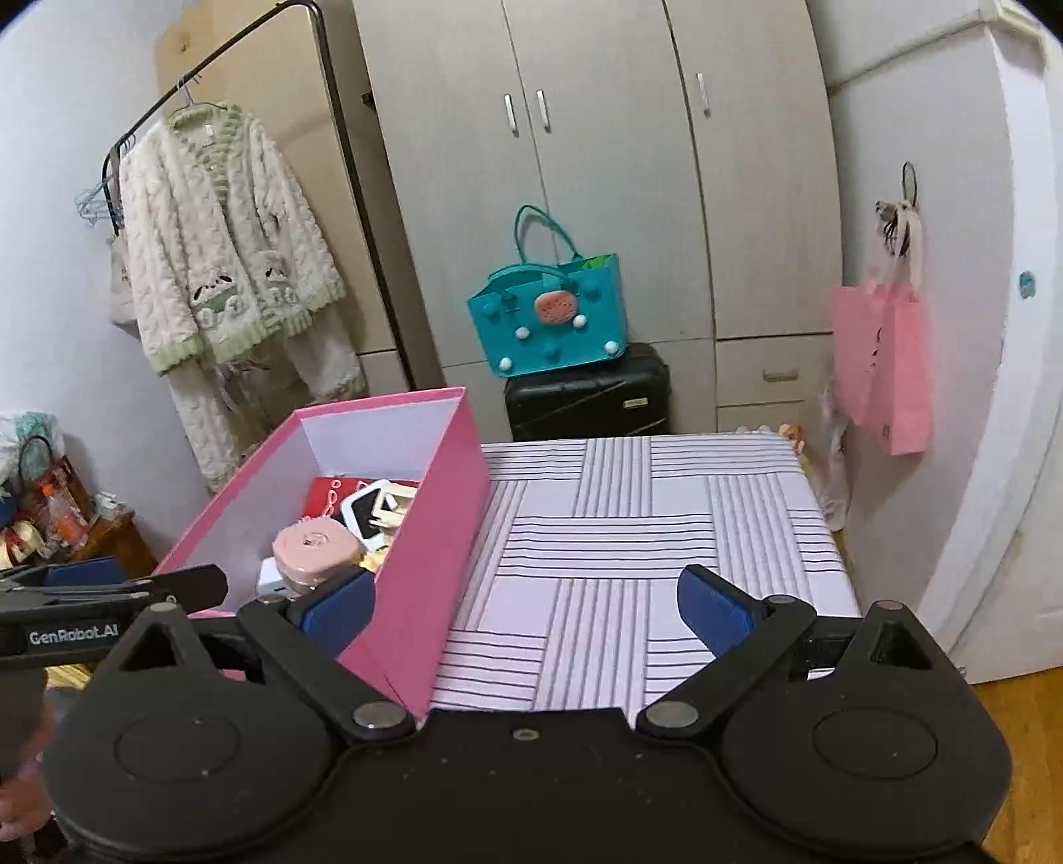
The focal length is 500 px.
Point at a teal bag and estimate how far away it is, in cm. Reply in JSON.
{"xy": [547, 319], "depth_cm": 97.8}
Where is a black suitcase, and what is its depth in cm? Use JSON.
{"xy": [588, 392], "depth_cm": 103.2}
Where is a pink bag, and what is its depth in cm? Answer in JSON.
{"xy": [881, 357], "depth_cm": 70.6}
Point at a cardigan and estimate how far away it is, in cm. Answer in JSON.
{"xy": [220, 265], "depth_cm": 93.4}
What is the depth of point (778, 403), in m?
1.204
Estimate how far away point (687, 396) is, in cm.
124.3
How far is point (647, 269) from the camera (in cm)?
108.0
